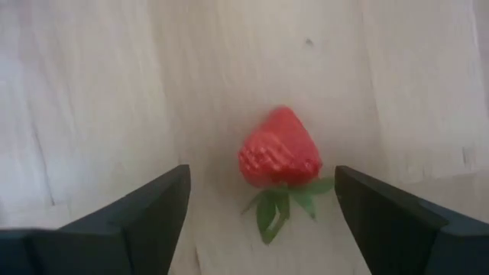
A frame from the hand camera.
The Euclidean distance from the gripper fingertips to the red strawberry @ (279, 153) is 0.020 m.
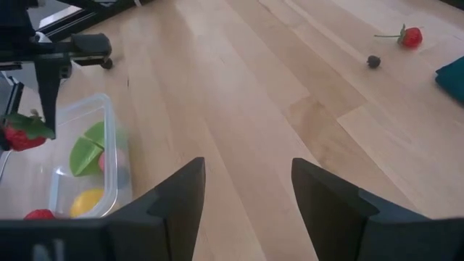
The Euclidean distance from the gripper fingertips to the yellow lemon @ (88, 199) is 0.229 m.
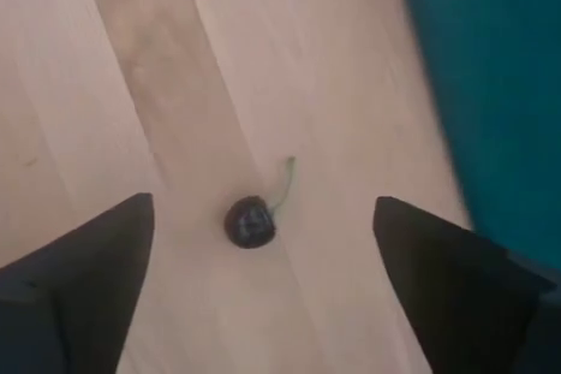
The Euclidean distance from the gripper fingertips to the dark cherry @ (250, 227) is 0.079 m.
